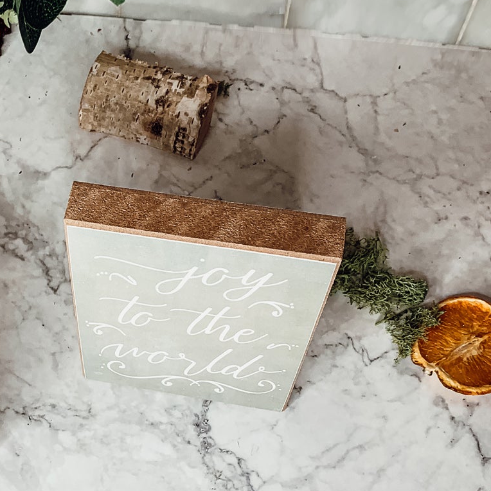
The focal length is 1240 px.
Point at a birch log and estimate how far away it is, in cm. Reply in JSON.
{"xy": [148, 104], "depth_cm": 67.9}
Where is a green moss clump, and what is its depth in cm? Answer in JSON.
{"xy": [384, 292], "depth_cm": 65.5}
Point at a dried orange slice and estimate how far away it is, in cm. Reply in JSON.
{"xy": [470, 347], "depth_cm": 65.5}
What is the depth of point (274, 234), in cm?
54.8
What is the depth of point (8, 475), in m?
0.670
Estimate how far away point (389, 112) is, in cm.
69.0
